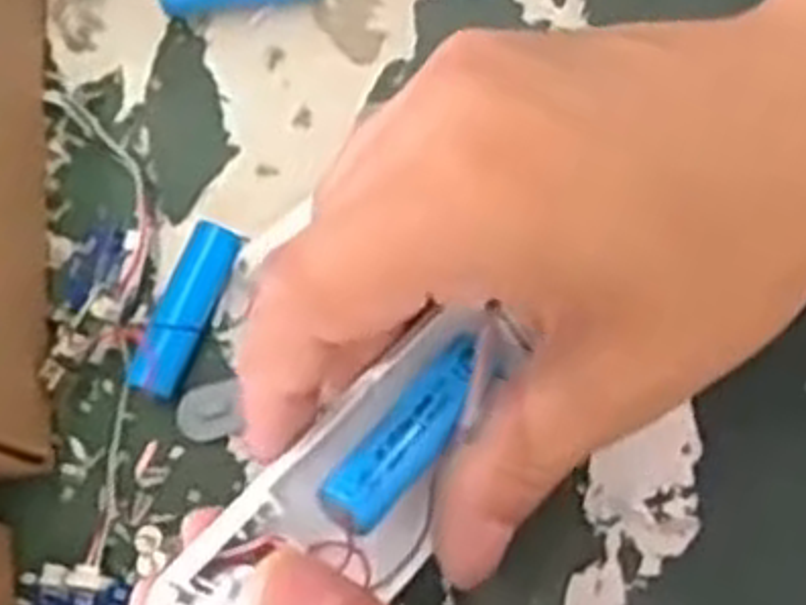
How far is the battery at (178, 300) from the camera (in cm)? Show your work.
Endpoints: (226, 227), (145, 395)
Real size ≈ 5.3 cm
Apparent size = √((226 - 145)² + (395 - 227)²) = 187 px
Focal length ≈ 1400 px
Depth = focal length · real size / apparent size = 1400 · 5.3 / 187 = 39.7 cm
